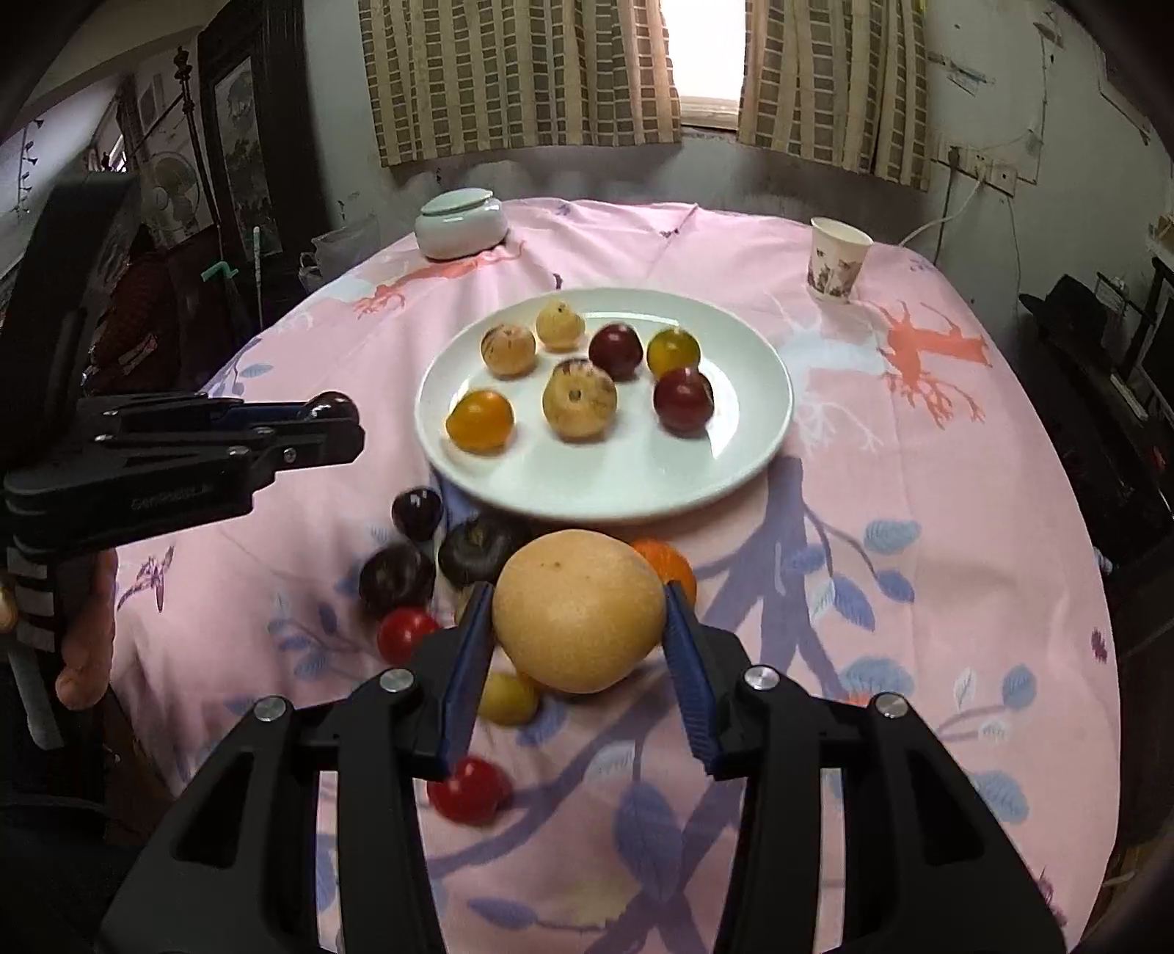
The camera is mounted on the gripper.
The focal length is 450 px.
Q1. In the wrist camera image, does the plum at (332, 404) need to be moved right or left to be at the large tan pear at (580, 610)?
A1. right

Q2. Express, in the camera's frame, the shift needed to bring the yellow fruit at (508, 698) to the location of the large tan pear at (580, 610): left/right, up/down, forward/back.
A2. right: 0.030 m, up: 0.060 m, back: 0.070 m

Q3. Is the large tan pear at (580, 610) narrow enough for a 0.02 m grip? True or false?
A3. false

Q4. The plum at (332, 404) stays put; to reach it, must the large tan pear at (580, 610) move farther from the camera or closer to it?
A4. farther

